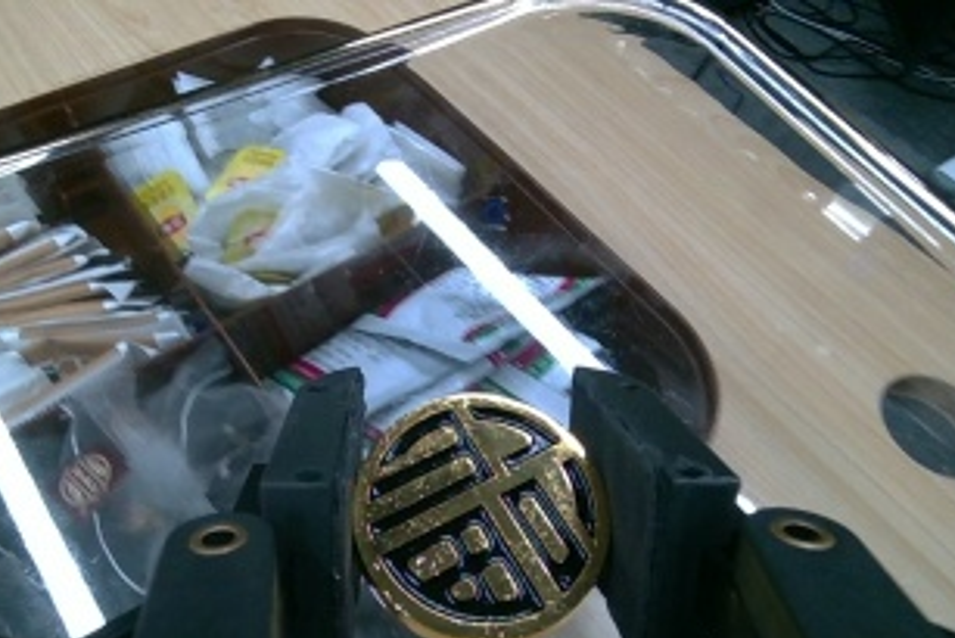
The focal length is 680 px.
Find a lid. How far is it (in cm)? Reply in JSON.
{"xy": [468, 200], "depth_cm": 27.4}
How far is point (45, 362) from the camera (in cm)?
21.1
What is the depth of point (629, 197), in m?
0.346
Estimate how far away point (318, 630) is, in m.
0.071
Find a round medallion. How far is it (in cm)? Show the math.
Location: (480, 527)
Opposite edges: (423, 408), (536, 633)
Size in the image = √((536 - 423)² + (633 - 408)²) = 252 px
Physical size ≈ 3.2 cm
Distance = focal length · physical size / size in the image = 680 · 3.2 / 252 = 8.6 cm
